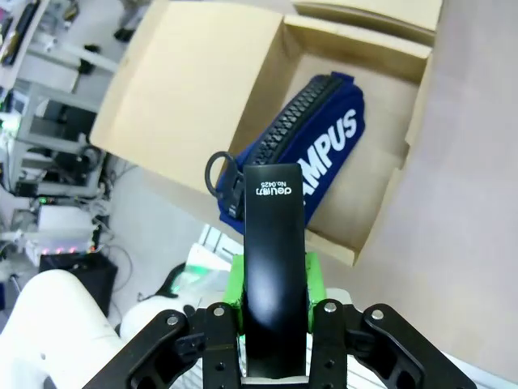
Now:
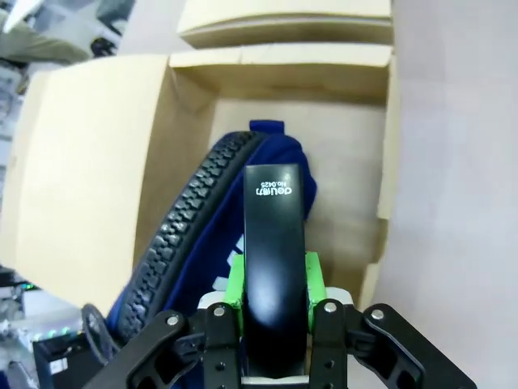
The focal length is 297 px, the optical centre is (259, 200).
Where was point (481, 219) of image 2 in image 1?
[472, 174]
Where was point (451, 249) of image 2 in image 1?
[447, 189]
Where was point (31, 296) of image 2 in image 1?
[48, 210]
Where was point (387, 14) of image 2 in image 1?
[433, 28]
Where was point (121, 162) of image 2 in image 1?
[236, 77]
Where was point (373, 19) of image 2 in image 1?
[424, 29]
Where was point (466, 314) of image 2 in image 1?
[452, 239]
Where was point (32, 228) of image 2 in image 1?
[138, 115]
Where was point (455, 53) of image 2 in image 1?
[475, 63]
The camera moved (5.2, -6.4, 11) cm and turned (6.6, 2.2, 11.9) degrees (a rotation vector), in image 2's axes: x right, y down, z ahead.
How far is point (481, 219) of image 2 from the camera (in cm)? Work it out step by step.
In image 1: (472, 174)
Lens distortion: too large to triangulate
Depth ~ 20.1 cm
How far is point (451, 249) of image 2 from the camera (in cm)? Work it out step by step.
In image 1: (447, 189)
Lens distortion: too large to triangulate
Depth ~ 21.1 cm
